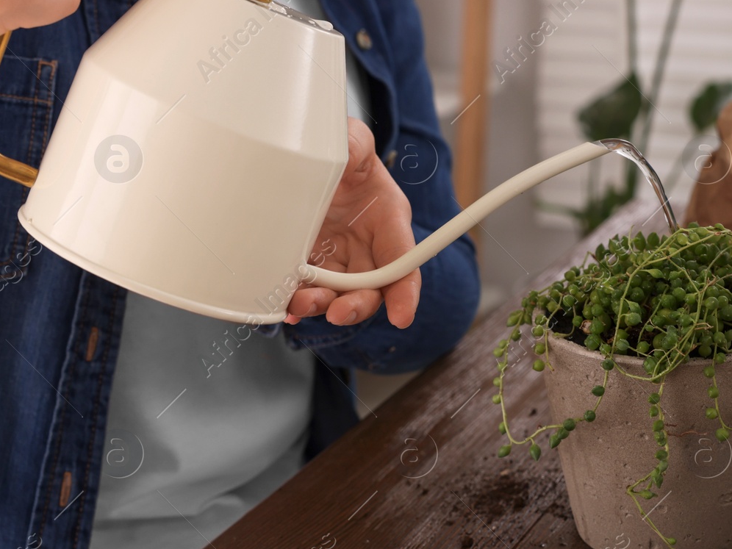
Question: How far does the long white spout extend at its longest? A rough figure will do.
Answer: 148 millimetres

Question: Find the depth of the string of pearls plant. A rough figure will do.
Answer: 643 millimetres

